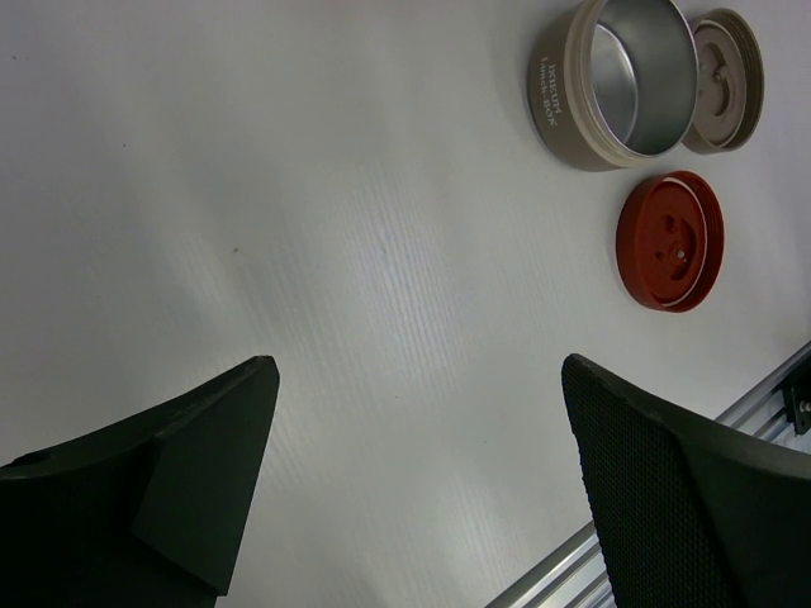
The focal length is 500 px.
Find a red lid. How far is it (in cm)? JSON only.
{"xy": [672, 222], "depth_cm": 41.7}
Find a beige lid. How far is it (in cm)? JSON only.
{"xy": [730, 63], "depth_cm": 43.3}
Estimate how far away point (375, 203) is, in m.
0.294
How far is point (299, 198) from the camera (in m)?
0.273
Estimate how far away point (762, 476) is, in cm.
6.2
